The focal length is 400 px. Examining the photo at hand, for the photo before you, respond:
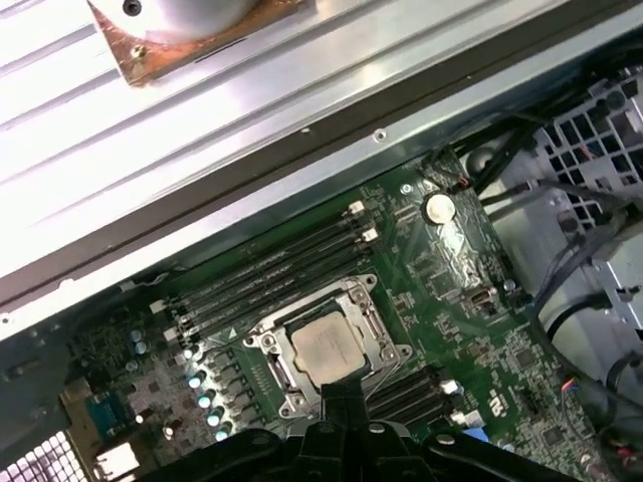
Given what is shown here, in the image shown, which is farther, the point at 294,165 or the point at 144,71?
the point at 144,71

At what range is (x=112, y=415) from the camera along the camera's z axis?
0.27m

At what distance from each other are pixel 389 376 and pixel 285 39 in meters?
0.26

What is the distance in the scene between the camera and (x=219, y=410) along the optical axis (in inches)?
10.81

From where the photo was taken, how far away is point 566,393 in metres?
0.28

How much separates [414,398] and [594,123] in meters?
0.21

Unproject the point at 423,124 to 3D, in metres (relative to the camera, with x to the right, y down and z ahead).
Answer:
(0.035, -0.040, 0.133)

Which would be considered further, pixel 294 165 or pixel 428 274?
pixel 428 274

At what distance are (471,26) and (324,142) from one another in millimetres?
251

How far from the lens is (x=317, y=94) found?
30.4 centimetres

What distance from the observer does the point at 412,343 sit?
0.28m

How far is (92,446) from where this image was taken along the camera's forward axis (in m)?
0.25

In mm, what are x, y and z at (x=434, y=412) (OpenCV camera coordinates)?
(79, 115, 273)

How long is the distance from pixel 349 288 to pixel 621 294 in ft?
0.51

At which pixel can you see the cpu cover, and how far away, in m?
(269, 342), 0.273 m

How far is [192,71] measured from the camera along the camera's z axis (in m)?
0.30

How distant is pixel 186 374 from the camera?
276 millimetres

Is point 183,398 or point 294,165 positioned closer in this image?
point 294,165
